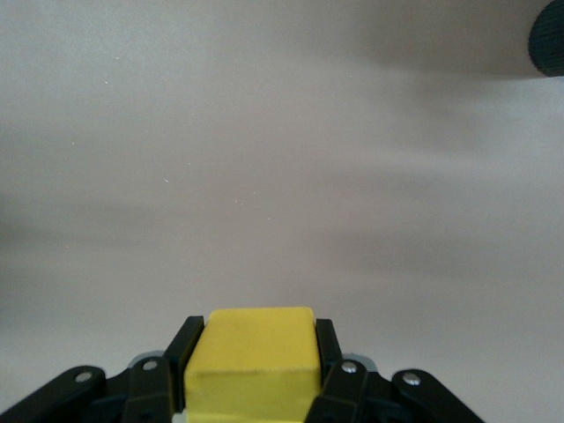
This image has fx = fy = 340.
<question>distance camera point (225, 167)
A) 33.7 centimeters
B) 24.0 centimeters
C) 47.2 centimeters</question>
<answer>C</answer>
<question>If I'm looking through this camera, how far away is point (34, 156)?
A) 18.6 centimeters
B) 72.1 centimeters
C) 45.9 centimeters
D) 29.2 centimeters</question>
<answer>C</answer>
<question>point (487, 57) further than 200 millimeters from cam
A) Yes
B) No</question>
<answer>A</answer>
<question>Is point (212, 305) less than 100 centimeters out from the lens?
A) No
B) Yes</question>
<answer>B</answer>
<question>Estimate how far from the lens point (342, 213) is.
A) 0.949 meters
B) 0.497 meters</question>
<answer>B</answer>
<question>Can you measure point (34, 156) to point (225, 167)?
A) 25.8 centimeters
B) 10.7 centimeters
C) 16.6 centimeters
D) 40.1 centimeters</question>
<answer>A</answer>
